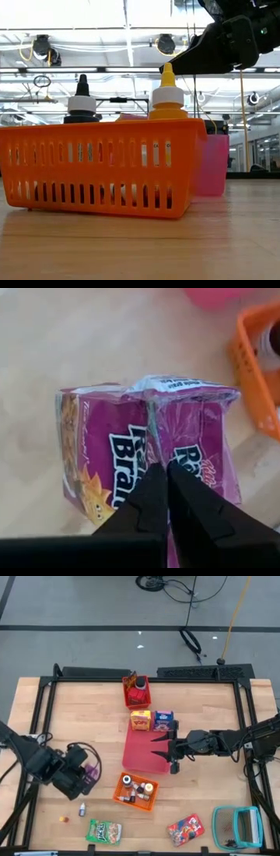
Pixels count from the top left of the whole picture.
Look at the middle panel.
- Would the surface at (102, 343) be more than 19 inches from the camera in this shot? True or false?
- False
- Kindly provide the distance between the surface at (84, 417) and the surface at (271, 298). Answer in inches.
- 9.6 inches
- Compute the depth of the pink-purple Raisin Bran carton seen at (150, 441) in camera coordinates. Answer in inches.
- 4.3 inches
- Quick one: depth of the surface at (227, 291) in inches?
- 8.5 inches
